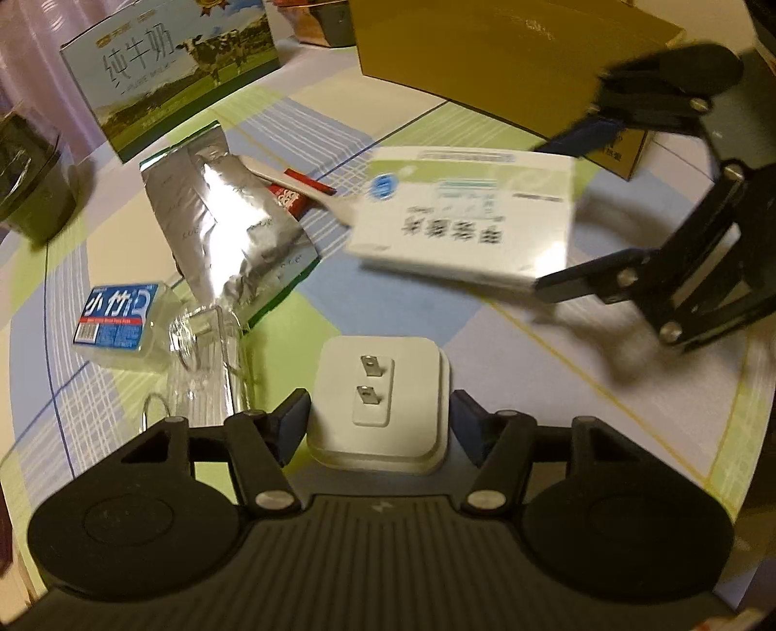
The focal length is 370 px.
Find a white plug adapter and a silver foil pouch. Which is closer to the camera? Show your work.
White plug adapter: at (381, 393), depth ~ 14.1 cm
Silver foil pouch: at (238, 248), depth ~ 20.3 cm
Comparison: 14.1 < 20.3
Closer: white plug adapter
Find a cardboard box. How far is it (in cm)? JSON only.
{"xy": [526, 62], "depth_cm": 22.7}
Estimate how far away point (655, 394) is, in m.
0.157
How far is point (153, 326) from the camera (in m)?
0.189
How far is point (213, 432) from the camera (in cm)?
9.0
